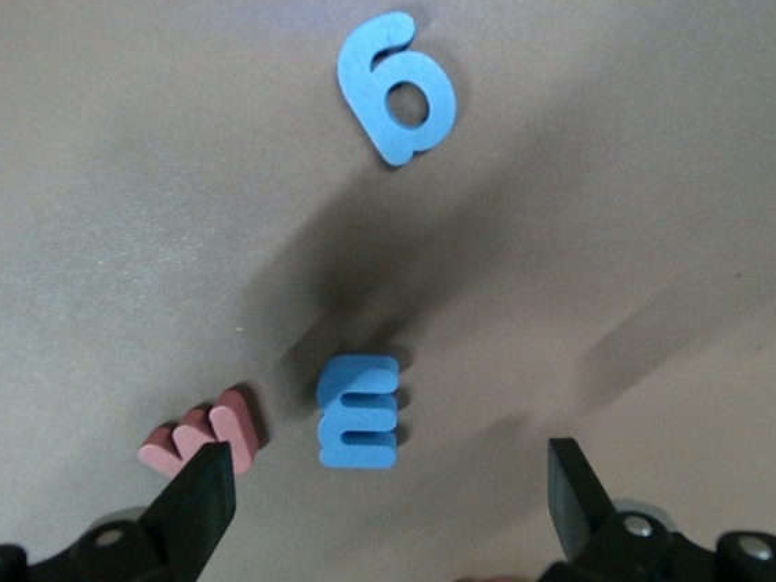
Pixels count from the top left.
To grasp the blue letter seen at (366, 85), the gripper must open about 0.022 metres.
